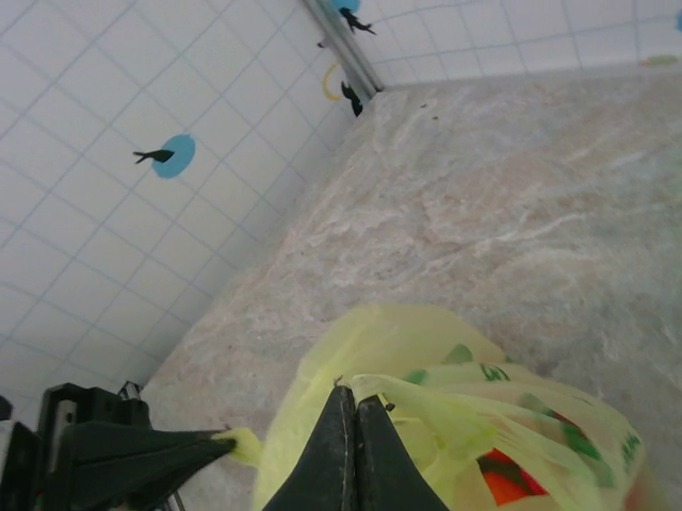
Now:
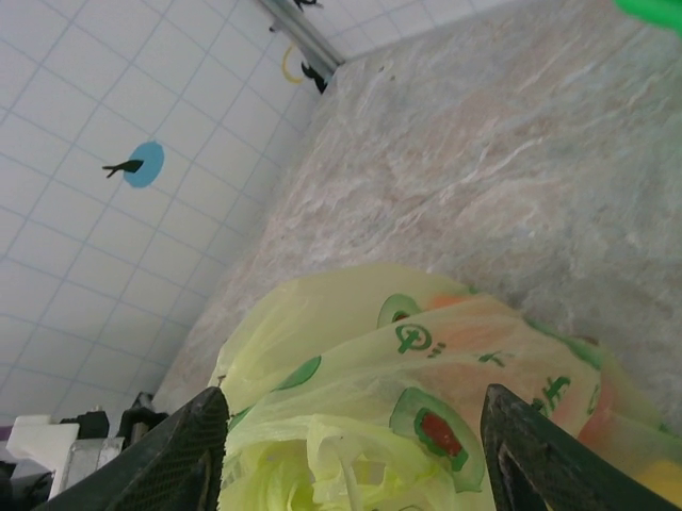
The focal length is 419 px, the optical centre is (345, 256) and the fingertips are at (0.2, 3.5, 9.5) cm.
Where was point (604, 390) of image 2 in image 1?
[640, 471]
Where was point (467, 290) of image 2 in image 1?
[500, 349]
